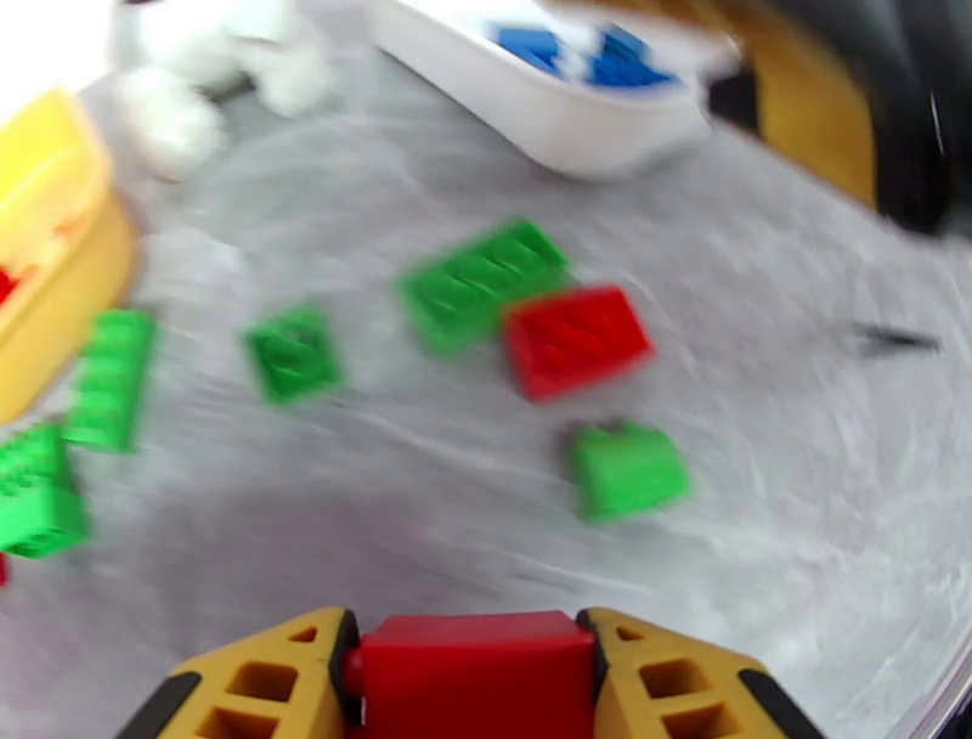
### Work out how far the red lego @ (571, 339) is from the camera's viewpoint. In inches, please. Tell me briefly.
Measured from the camera, the red lego @ (571, 339) is 7.3in away.

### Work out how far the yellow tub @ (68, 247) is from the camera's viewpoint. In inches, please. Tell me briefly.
Measured from the camera, the yellow tub @ (68, 247) is 5.9in away.

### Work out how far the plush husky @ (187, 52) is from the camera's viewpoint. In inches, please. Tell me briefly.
Measured from the camera, the plush husky @ (187, 52) is 7.6in away.

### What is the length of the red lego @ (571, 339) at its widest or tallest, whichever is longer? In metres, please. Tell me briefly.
The object referred to as the red lego @ (571, 339) is roughly 0.052m long.

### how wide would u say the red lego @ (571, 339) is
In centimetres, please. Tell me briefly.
A gripper closing on the red lego @ (571, 339) needs an opening of about 3.6cm.

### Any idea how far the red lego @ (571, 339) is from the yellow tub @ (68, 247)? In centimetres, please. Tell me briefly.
The vector from the red lego @ (571, 339) to the yellow tub @ (68, 247) has a length of 20.9cm.

